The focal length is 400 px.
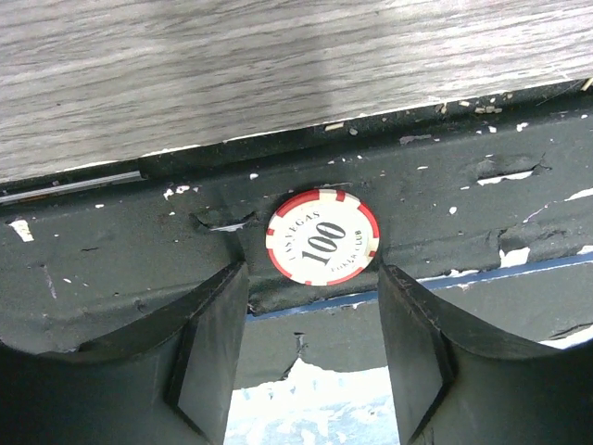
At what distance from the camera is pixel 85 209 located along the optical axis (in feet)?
0.444

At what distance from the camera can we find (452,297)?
0.516ft

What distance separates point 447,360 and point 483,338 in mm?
10

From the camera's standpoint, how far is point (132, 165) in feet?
0.428

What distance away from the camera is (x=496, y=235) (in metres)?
0.146

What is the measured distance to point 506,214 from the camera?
14.1 centimetres

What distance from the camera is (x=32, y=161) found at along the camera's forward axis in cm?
12.7

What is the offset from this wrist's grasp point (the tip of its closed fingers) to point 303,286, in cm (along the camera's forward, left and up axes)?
(0.6, 0.2, -0.6)

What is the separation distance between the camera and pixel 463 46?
111mm

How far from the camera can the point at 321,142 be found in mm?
127

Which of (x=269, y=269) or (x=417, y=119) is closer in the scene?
(x=417, y=119)

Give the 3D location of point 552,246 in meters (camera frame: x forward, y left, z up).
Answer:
(0.149, -0.100, -0.009)

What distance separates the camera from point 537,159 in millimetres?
130

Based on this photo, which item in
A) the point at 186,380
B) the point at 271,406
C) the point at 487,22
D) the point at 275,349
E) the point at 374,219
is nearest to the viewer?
the point at 186,380

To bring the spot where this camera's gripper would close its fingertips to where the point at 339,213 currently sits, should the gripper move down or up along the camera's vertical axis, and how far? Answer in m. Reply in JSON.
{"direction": "up", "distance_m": 0.022}

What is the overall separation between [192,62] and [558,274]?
0.505 ft

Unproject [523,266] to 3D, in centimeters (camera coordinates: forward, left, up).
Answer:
(15.4, -9.0, -1.7)

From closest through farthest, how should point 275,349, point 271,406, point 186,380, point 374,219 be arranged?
point 186,380, point 374,219, point 275,349, point 271,406

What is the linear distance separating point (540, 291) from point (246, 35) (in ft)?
0.481

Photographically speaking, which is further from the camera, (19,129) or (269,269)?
(269,269)

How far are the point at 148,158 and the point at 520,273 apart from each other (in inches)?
5.62

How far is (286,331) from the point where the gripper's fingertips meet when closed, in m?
0.032

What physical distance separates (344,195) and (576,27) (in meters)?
0.082

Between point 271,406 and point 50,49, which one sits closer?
point 50,49

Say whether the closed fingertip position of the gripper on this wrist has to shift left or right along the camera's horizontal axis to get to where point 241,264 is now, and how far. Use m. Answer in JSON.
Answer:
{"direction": "left", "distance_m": 0.024}

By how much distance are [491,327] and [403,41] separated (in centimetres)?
7.9

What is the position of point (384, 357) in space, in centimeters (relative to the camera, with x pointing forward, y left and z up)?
(17.6, -4.0, -6.0)
